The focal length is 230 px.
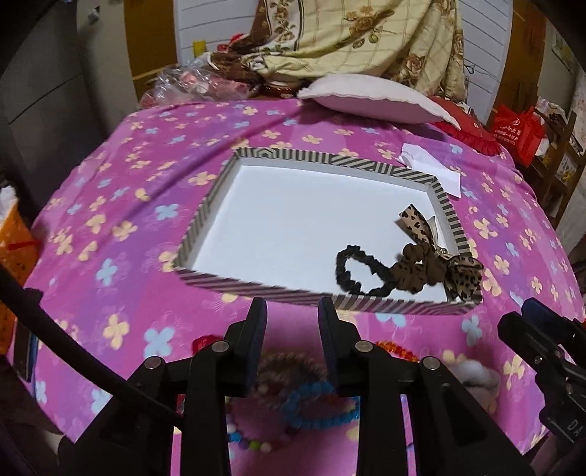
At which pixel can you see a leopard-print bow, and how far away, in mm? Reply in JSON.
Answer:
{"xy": [426, 264], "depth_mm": 220}

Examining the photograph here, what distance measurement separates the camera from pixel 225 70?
2.159 ft

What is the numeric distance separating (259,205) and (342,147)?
0.763 ft

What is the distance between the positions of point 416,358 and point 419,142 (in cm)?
48.9

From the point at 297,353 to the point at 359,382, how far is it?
0.449ft

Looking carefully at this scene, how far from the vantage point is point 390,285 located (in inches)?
8.64

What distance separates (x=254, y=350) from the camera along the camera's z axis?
0.267ft

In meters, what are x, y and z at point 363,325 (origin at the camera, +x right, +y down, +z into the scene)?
(0.069, 0.086, 0.203)

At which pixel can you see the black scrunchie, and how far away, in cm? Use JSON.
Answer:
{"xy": [358, 271], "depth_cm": 23.8}

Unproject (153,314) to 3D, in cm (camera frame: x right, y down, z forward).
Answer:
(-14.9, 8.0, 19.9)

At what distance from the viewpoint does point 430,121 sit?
0.460m

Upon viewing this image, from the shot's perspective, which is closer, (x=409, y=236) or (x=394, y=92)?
(x=409, y=236)

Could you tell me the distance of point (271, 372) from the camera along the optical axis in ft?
0.550

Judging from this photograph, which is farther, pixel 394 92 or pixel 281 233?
pixel 394 92

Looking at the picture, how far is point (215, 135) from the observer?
0.445 meters

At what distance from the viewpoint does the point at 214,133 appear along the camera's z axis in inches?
17.96

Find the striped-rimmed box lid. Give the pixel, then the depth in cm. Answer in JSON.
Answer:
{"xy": [235, 286], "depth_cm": 19.9}

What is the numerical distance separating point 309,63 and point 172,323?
903mm

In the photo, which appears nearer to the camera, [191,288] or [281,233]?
[191,288]

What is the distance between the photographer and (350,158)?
32.4 centimetres
